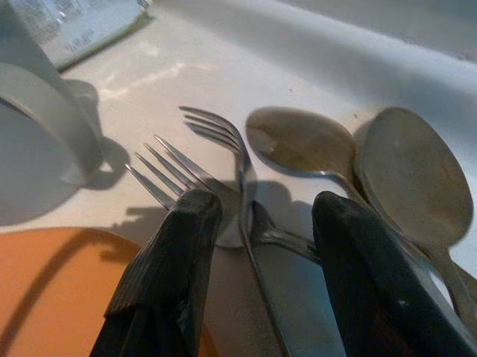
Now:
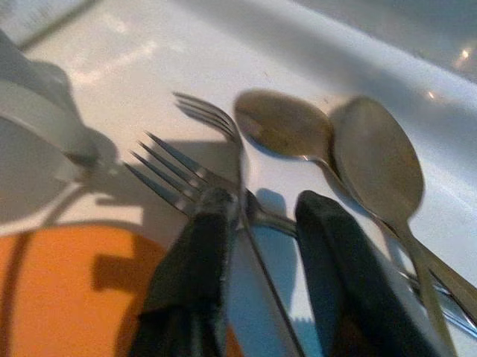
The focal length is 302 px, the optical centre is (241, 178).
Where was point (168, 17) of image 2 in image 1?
[198, 41]
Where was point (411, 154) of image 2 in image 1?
[454, 171]
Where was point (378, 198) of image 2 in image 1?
[412, 221]
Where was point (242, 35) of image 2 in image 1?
[267, 53]
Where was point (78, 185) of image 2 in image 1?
[87, 191]
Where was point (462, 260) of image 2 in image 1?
out of view
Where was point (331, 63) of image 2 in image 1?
[357, 74]
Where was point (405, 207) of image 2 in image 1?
[446, 234]
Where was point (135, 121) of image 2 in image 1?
[152, 133]
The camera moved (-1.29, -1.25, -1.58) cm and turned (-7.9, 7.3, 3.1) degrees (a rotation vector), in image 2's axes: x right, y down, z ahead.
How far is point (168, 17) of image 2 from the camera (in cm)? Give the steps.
Same point in image 1: (198, 41)
Lens distortion: small
Corrected for the turn = (198, 41) rotated by (7.9, -7.3, -3.1) degrees = (143, -14)
Disparity in y = -14 - 17 = -31 px
Pixels from centre = -14 - 178 = -192 px
Depth = (focal length × move down - pixels from centre × move ahead) / disparity = (302 × (-1.25) - (-192) × (-1.58)) / (-31) = (-377.5 - 303.36) / (-31) = -680.86 / (-31) = 22.0 cm
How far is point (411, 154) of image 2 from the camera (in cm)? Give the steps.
Same point in image 1: (454, 171)
Lens distortion: small
Corrected for the turn = (454, 171) rotated by (7.9, -7.3, -3.1) degrees = (402, 121)
Disparity in y = 121 - 154 = -33 px
Pixels from centre = 121 - 178 = -57 px
Depth = (focal length × move down - pixels from centre × move ahead) / disparity = (302 × (-1.25) - (-57) × (-1.58)) / (-33) = (-377.5 - 90.06) / (-33) = -467.56 / (-33) = 14.2 cm
